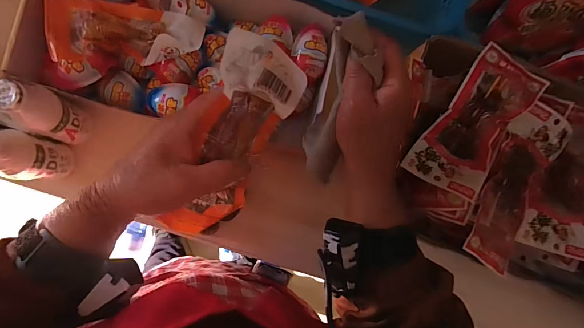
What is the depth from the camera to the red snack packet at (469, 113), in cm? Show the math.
Edges: (513, 59), (433, 185)
Real size across the line of sight: about 16.9 cm
Size in pixels = sqrt((513 - 433)^2 + (185 - 59)^2) = 149 px
Focal length: about 350 px
Distance from the camera = focal length * real size / size in pixels = 350 * 16.9 / 149 = 39.7 cm
